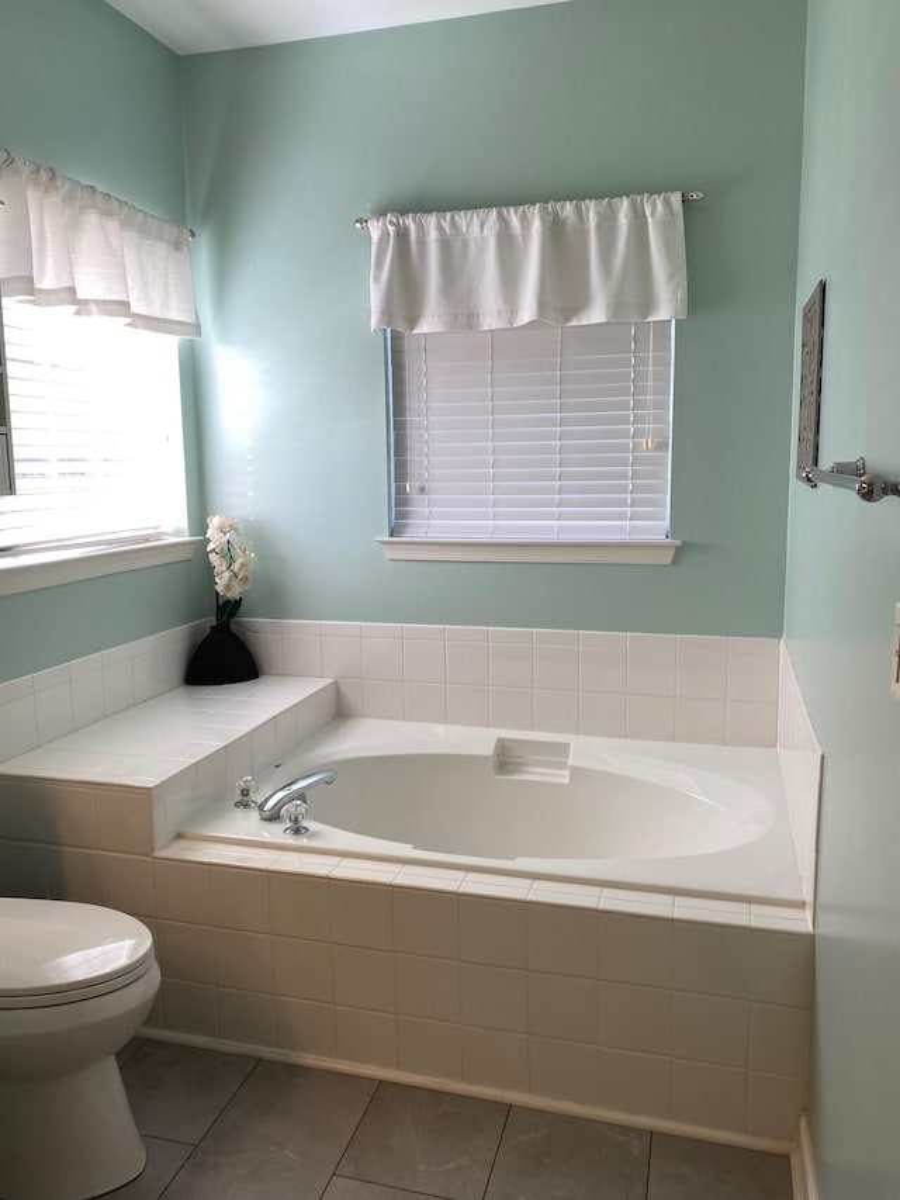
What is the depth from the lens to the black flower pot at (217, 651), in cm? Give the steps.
Opposite edges: (184, 671), (259, 671)
Real span across the view: about 25.9 cm
Span in the image = 259 - 184 = 75 px
Focal length: about 930 px
Depth = focal length * real span / span in the image = 930 * 25.9 / 75 = 321.2 cm
